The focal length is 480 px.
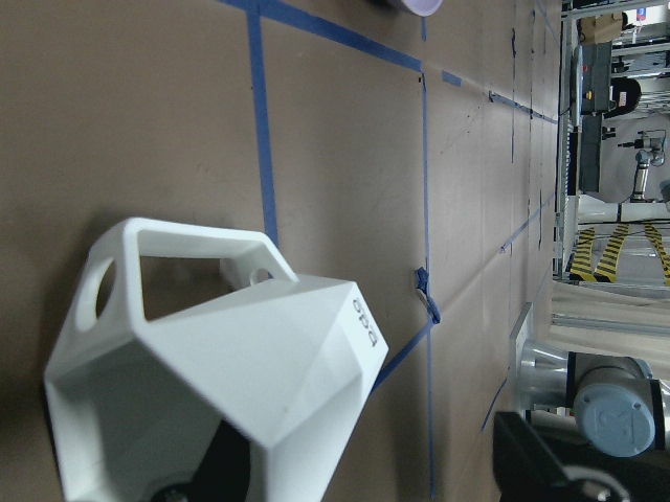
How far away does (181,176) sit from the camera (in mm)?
185

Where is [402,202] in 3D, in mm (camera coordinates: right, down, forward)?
(51, -39, 392)

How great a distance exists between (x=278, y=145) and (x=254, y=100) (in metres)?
0.026

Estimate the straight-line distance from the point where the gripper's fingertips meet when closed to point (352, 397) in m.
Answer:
0.012

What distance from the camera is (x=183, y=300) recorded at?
0.617ft

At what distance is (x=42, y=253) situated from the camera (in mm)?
139

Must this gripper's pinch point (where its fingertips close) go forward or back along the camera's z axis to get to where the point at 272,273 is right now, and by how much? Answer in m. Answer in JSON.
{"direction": "forward", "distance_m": 0.038}

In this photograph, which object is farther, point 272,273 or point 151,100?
point 272,273

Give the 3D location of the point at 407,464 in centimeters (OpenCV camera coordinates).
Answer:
(6.1, 19.3, 43.5)

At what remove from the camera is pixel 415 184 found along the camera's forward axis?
0.419m

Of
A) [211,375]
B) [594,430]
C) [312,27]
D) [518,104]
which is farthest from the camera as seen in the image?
[518,104]

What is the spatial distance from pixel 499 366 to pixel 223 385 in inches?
31.92

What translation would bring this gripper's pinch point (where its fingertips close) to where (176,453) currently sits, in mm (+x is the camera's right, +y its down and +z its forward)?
(-73, 18, 22)

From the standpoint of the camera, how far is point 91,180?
0.497 feet

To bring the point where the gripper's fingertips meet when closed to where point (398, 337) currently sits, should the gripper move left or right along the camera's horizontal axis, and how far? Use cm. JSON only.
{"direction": "right", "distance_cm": 3.7}

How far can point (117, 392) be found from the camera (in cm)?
16.1

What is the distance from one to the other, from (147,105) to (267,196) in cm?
7.6

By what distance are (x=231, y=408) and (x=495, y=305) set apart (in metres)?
0.736

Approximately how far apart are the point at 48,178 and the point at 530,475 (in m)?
0.155

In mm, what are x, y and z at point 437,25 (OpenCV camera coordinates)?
(91, -210, 452)

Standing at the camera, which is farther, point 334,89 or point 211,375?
point 334,89

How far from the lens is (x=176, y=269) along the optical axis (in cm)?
18.4

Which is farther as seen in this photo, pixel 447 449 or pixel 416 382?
pixel 447 449

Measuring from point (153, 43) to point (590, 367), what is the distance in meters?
0.980

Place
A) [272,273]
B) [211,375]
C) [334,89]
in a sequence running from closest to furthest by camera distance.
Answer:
[211,375], [272,273], [334,89]

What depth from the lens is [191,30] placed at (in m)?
0.185

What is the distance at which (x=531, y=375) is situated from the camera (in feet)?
3.191
